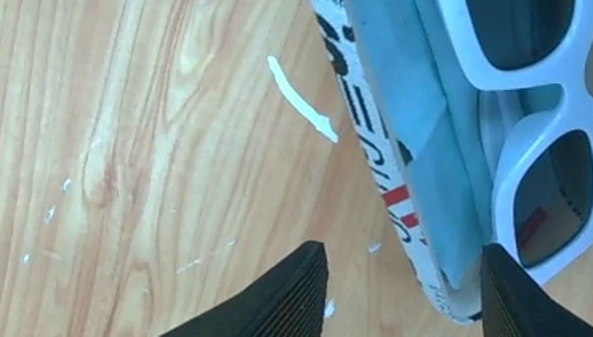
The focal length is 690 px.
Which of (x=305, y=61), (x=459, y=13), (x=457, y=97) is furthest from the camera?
(x=305, y=61)

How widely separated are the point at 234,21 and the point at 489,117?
0.296ft

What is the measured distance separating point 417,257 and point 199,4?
10.3 cm

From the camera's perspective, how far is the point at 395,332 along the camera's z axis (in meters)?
0.241

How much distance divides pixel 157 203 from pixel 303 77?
6.2cm

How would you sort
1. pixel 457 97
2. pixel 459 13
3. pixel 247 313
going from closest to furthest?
pixel 247 313 < pixel 459 13 < pixel 457 97

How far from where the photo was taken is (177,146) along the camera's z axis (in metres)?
0.230

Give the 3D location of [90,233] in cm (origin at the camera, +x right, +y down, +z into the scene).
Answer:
(-6.4, 2.1, 23.6)

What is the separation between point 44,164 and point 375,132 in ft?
0.395

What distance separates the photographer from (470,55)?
0.478 feet

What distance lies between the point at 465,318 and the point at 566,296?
5.9 cm

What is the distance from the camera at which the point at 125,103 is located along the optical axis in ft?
0.746

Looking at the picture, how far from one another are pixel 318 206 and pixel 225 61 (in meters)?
0.055

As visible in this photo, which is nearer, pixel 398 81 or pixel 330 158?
pixel 398 81

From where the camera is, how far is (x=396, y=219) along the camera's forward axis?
0.174m

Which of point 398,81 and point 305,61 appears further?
point 305,61

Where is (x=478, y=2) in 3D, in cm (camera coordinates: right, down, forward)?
(4.0, -3.6, 14.7)

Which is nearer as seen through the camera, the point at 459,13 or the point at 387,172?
the point at 459,13

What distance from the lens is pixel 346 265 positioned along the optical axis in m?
0.236

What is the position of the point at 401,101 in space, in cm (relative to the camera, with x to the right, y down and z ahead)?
(2.5, -1.6, 16.1)

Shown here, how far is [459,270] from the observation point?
0.191 m

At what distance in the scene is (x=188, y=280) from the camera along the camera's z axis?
23.8 cm

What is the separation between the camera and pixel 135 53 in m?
0.224
